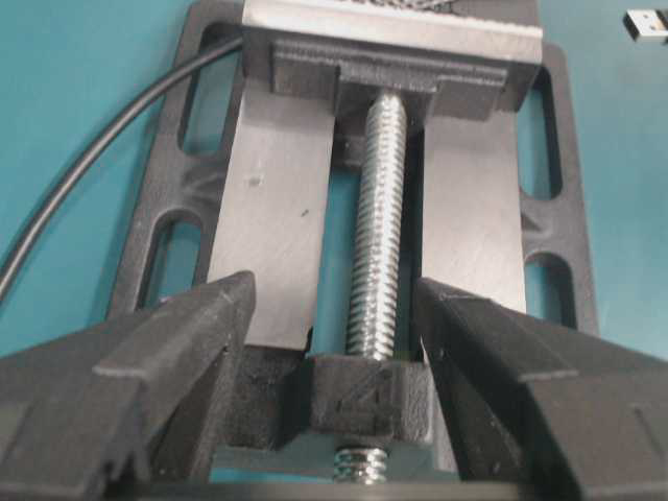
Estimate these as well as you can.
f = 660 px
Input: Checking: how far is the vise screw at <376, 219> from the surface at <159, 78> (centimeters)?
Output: 10.9 cm
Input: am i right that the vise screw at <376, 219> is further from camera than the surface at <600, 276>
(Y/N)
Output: N
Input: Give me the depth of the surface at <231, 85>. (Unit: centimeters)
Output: 28.6 cm
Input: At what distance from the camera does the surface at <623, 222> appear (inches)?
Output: 10.6 in
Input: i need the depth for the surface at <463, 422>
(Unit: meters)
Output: 0.130 m
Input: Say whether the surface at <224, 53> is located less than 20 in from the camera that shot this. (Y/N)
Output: Y
